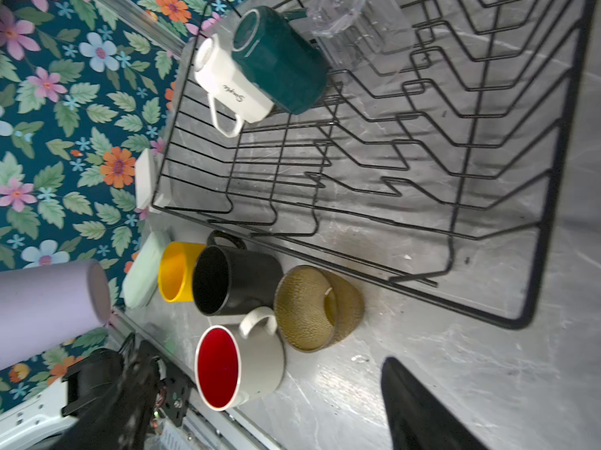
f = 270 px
Image question: is the matte black mug at <236, 276> up or down from the white ceramic mug at <239, 356>? Answer: up
Is the white ceramic mug at <239, 356> to the right of the parallel jaws? (Y/N) Answer: N
On which side of the matte black mug at <236, 276> does the gripper appear in the picture, right or left? Answer: right
Does a forward translation of 8 centimeters carry the gripper's fingertips past the point level with the matte black mug at <236, 276>? (Y/N) Answer: N
